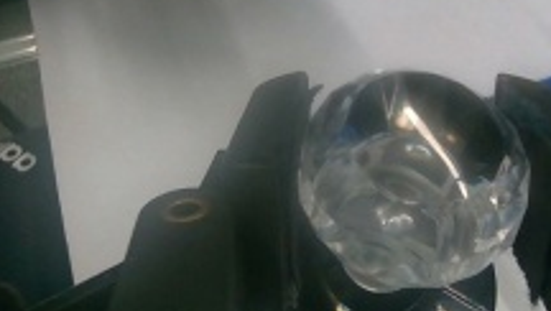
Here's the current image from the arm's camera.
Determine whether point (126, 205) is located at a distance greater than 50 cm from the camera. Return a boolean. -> False
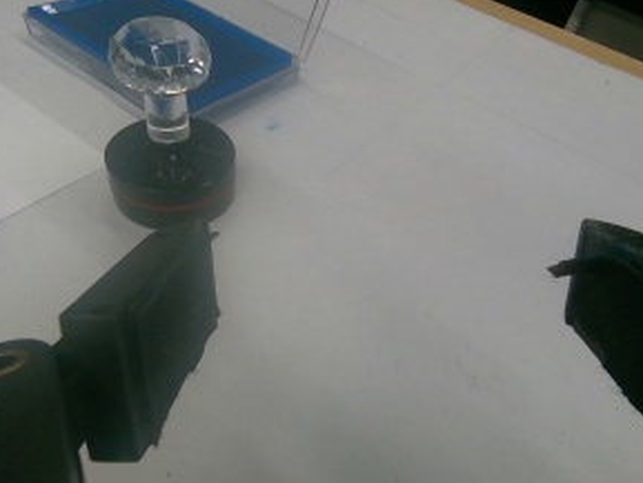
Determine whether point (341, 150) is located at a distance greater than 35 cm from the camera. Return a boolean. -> False
